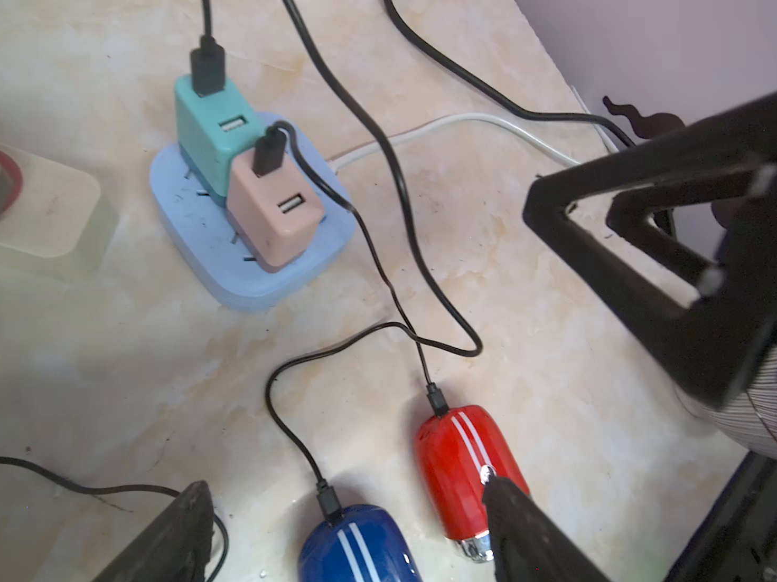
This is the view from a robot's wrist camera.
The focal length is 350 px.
From the hand camera, give the blue shaver at (344,575)'s vertical offset from the gripper centerline.
down: 3.3in
Relative to the TCP, is the red shaver at (465,466) off to the right? (Y/N)
Y
how far in front of the tool tip is the red shaver at (465,466), along the approach
roughly 2.8in
Approach-axis distance from fingertips to the blue shaver at (344,575), please.
roughly 1.1in
